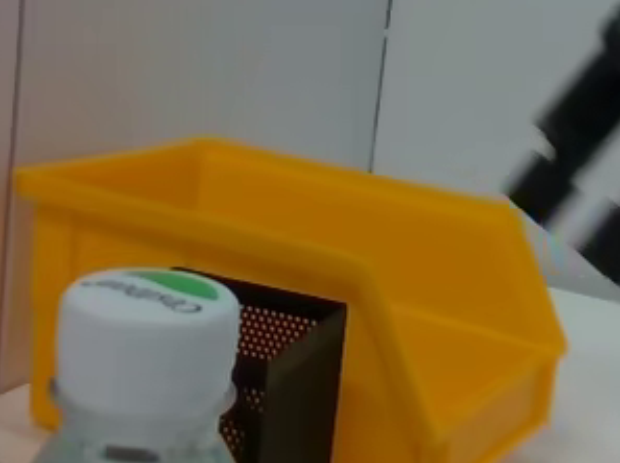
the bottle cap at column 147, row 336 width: 3.1cm.
